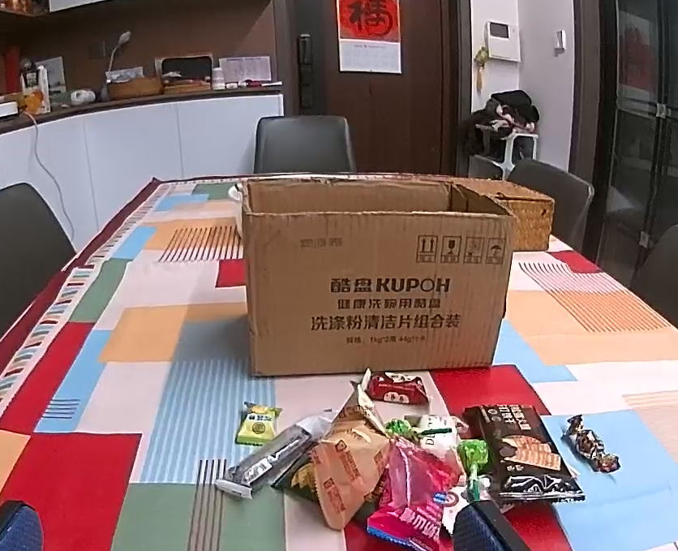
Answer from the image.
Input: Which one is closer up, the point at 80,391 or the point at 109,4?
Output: point at 80,391
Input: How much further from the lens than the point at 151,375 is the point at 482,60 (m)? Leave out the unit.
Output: 1.93
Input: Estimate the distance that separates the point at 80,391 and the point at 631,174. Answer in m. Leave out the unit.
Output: 2.05
